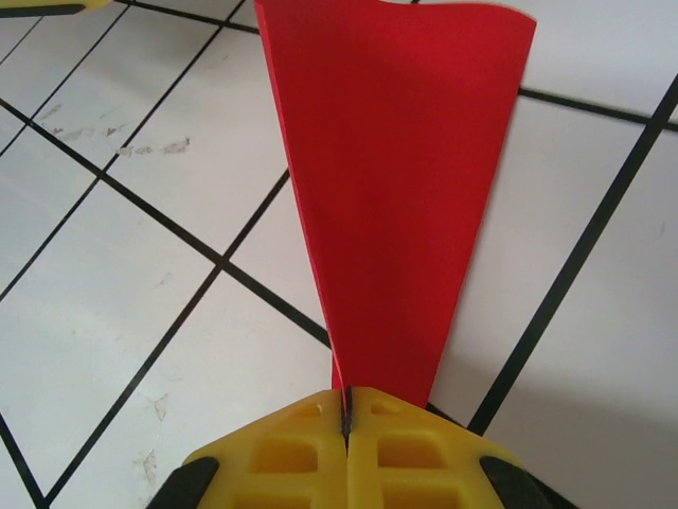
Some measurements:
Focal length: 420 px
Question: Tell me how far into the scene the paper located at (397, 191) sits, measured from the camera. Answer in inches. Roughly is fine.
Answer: About 5 in.

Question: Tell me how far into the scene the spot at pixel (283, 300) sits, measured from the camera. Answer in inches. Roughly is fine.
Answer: About 5 in.

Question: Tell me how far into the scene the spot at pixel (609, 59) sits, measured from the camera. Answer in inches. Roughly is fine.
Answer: About 5 in.

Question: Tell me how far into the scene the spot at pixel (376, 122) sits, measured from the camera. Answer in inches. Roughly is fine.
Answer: About 5 in.

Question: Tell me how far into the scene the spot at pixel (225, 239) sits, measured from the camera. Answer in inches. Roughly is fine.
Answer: About 6 in.

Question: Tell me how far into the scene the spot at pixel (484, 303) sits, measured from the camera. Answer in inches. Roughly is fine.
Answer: About 4 in.

